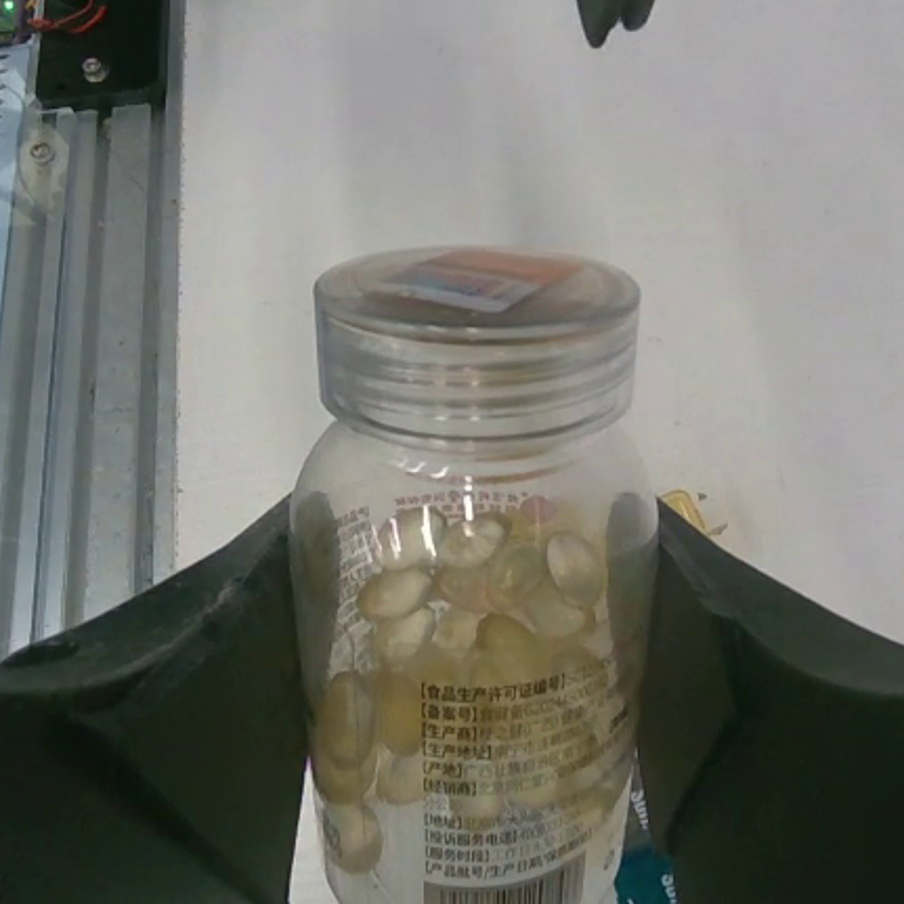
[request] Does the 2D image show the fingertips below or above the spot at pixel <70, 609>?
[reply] above
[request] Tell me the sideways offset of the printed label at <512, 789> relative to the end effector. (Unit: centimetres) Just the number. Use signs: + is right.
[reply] 0.5
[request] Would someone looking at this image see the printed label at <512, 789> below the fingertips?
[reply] yes
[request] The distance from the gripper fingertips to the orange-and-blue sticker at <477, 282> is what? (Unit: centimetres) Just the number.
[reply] 6.5
